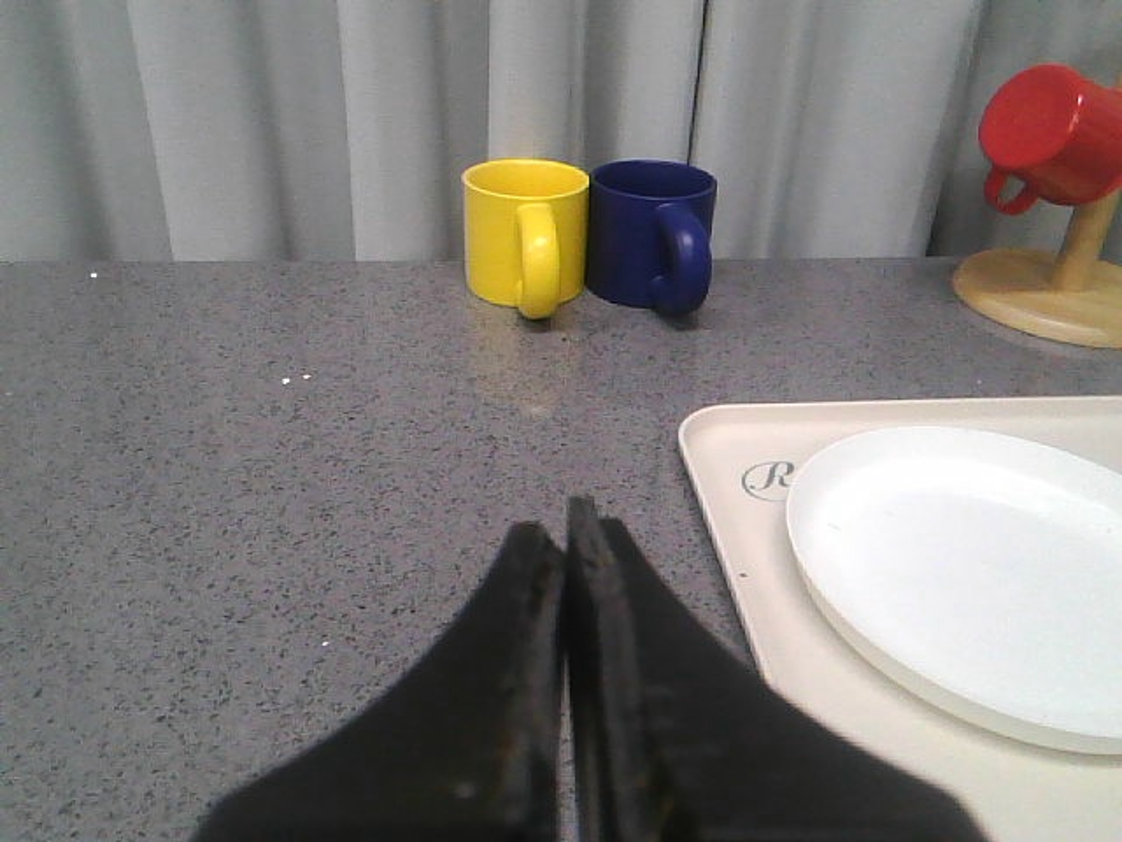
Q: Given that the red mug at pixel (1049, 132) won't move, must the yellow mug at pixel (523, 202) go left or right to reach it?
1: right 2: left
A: 1
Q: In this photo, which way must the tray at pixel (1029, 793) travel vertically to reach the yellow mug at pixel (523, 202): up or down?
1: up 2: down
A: 1
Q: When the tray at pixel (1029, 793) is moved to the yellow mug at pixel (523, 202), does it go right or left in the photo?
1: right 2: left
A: 2
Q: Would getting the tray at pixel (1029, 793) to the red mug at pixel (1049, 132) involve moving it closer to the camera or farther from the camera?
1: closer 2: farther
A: 2
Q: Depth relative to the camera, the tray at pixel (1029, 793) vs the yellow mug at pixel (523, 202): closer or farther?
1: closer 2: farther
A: 1
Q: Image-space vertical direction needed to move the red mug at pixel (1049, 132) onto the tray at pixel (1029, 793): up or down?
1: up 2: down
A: 2
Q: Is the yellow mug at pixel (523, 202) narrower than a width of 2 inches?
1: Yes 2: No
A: 2
